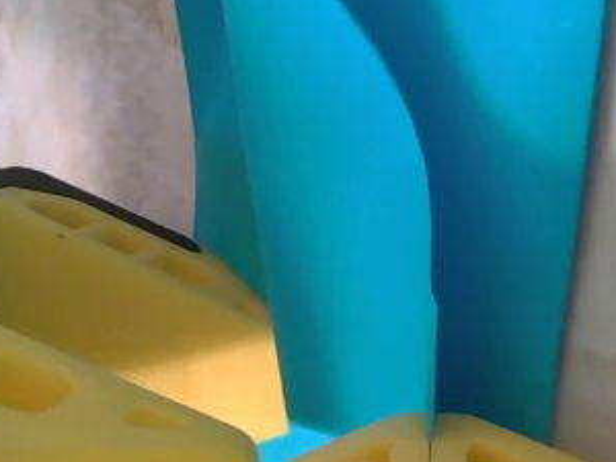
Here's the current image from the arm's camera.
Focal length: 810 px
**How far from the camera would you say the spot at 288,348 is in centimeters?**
12.3 cm.

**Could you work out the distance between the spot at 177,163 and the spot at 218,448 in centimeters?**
8.6 cm.

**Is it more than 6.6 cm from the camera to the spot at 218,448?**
Yes.

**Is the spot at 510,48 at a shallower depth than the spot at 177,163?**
Yes.

